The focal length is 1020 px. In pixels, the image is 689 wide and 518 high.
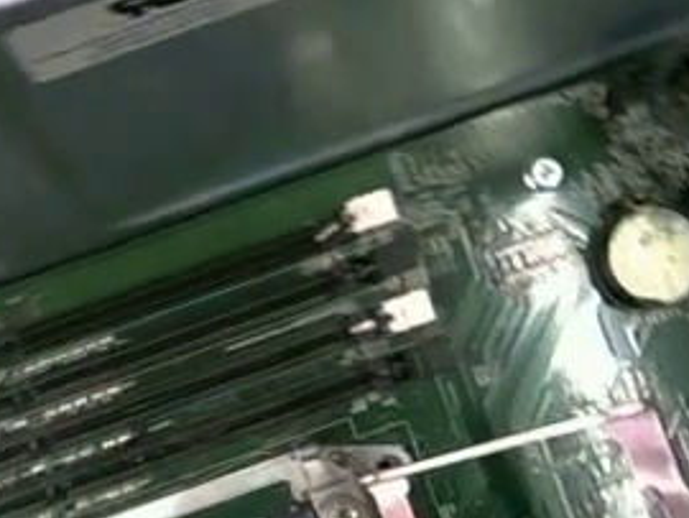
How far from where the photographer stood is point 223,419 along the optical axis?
205mm

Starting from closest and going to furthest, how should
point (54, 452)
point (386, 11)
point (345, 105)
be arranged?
1. point (386, 11)
2. point (345, 105)
3. point (54, 452)

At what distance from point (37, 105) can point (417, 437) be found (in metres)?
0.121

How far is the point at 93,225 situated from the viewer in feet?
0.631

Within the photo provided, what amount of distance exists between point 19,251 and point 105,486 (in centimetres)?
5.2

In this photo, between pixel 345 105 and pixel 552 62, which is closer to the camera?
pixel 345 105

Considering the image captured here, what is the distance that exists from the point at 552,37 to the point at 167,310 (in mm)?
90

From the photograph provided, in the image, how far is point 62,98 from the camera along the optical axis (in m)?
0.119

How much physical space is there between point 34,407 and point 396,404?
0.075m

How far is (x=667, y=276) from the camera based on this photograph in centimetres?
21.7

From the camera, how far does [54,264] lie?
207mm

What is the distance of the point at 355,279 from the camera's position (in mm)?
205

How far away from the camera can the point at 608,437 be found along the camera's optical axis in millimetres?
218

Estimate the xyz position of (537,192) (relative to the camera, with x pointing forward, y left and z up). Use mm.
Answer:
(222, -40, 14)

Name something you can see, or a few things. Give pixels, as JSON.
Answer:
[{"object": "thin wire lever", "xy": [491, 450]}]

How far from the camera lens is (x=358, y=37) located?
0.470 ft

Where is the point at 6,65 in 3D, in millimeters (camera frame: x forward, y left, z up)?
(102, 35, 20)

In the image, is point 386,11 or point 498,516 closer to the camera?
point 386,11
